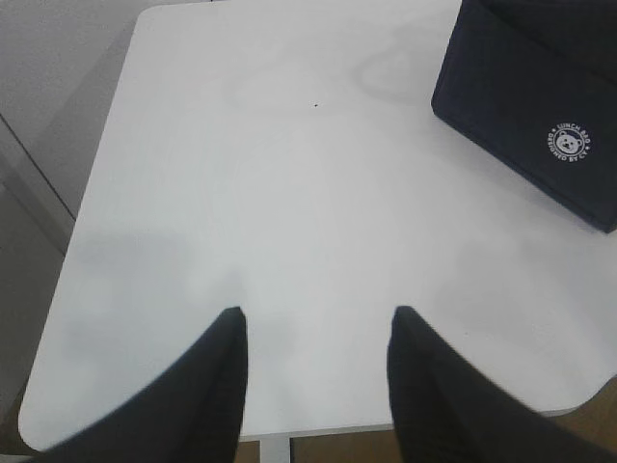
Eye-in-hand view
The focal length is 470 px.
Please determine how far apart the spot at 241,329 and the bag at 521,87 are. In m, please. Tell me briefly.
=> About 0.335 m apart.
Please determine how far apart the spot at 509,80 and the spot at 502,335 are. In m, please. Tell me briefly.
=> About 0.193 m apart.
Please determine how far apart the spot at 397,52 and the spot at 123,223 are. In m, please. Tell me briefly.
=> About 0.349 m apart.
Please determine how far apart the spot at 415,273 and the spot at 291,274 are. In m, please. Tell me briefly.
=> About 0.094 m apart.
is the spot at 241,329 closer than 0.19 m to the camera
Write 1 for yes and 0 for no.
=> 1
What's the depth of the bag at 521,87 in this frame, in m? Answer in a sentence.
=> The bag at 521,87 sits about 0.364 m away.
What's the range from the camera to the spot at 509,80, in m? Answer in a sentence.
=> The depth is 0.370 m.
